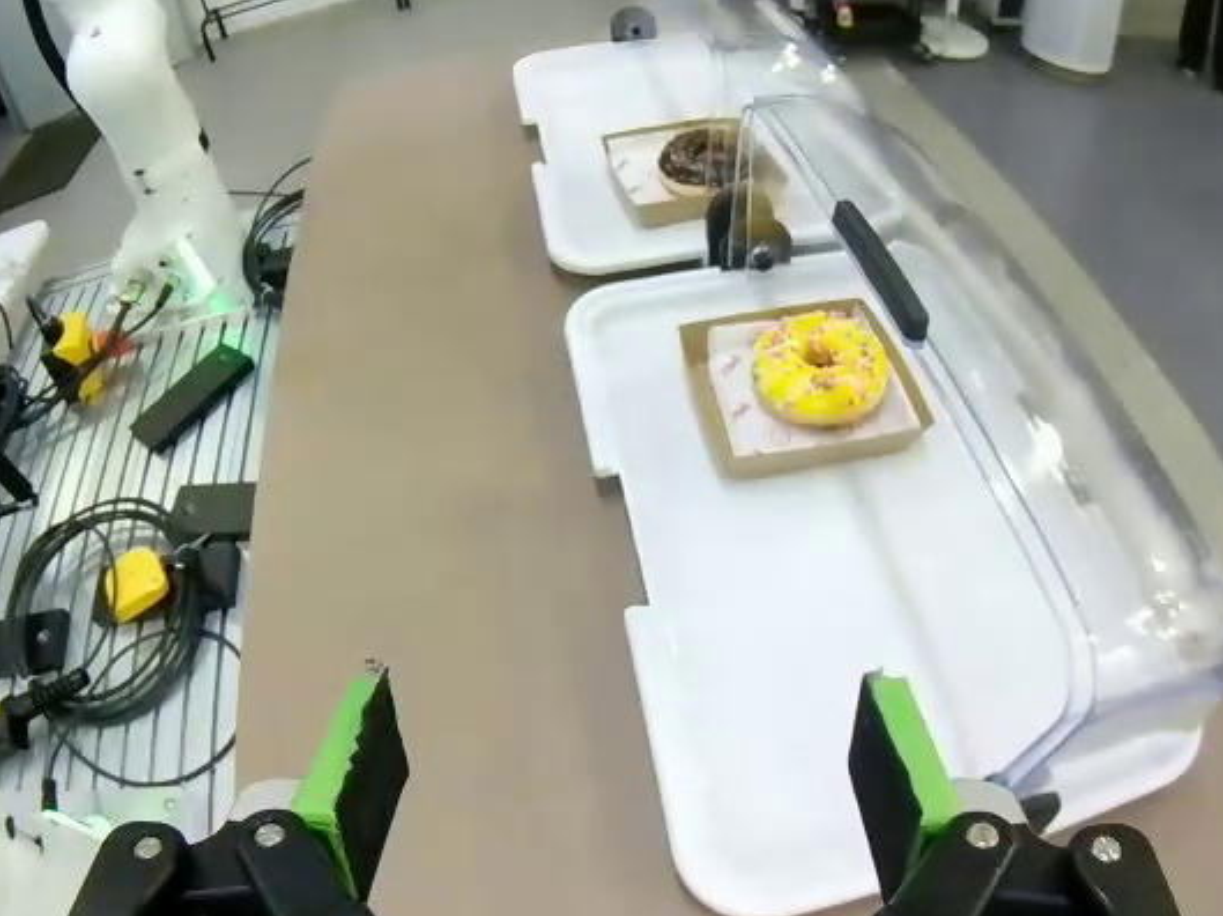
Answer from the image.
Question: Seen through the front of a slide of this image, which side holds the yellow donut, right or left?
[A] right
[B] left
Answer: A

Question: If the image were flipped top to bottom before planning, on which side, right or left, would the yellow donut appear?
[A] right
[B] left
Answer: A

